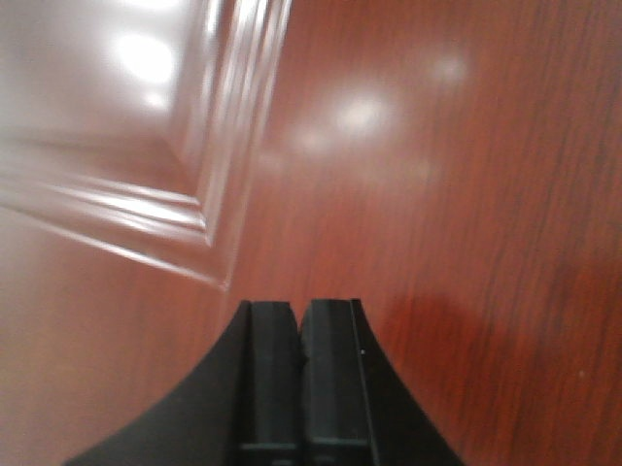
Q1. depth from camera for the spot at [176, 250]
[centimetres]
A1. About 18.6 centimeters from the camera.

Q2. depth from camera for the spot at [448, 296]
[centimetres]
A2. About 15.0 centimeters from the camera.

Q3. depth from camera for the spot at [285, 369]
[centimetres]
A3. About 9.0 centimeters from the camera.

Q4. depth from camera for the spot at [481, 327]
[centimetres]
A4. About 14.6 centimeters from the camera.

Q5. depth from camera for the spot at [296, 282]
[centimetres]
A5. About 16.9 centimeters from the camera.

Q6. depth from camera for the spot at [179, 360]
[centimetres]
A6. About 18.4 centimeters from the camera.

